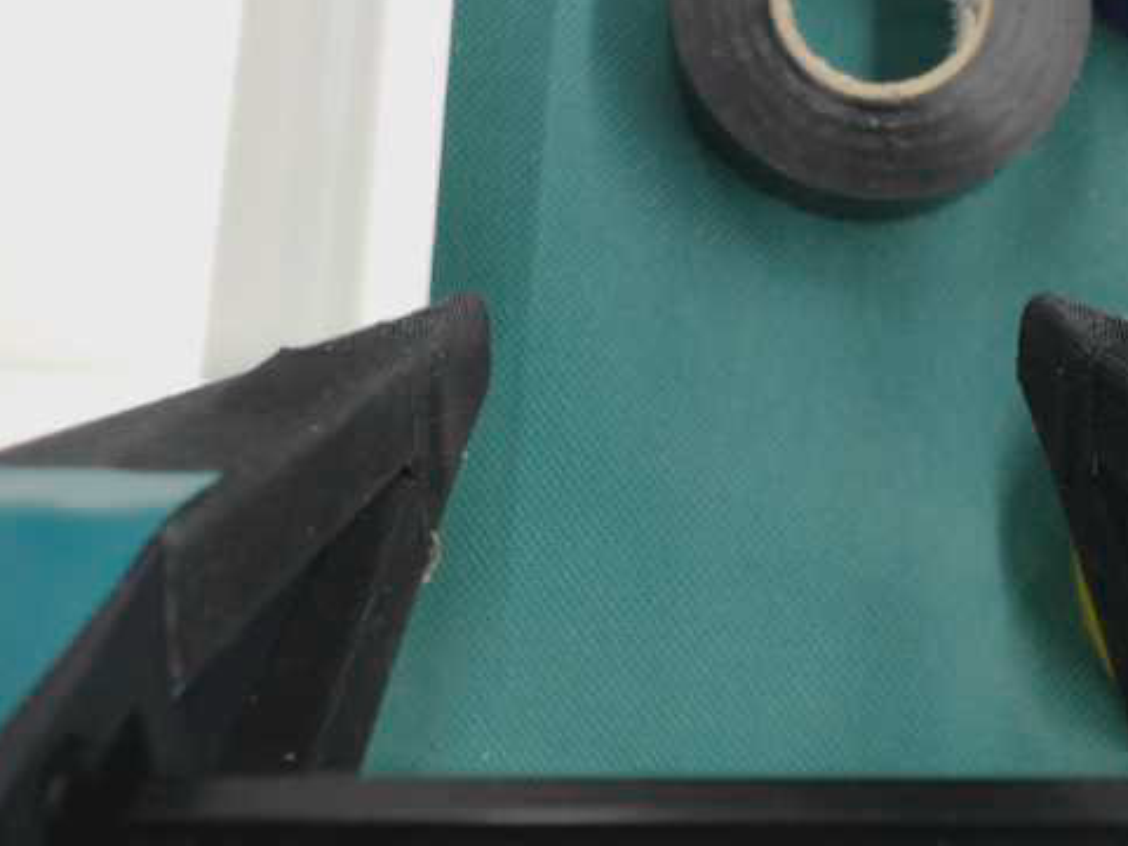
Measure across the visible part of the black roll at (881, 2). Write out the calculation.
Real span ≈ 7.0 cm
Edge pixels: (673, 2), (1089, 2)
Span in the image = 1089 - 673 = 416 px
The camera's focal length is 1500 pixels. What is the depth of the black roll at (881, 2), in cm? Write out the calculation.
Depth = focal length · real span / span in the image = 1500 · 7.0 / 416 = 25.2 cm
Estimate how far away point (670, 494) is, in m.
0.248
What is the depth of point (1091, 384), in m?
0.136
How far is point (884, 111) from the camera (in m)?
0.245
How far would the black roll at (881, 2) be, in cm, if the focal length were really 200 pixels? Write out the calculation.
Depth = focal length · real span / span in the image = 200 · 7.0 / 416 = 3.4 cm
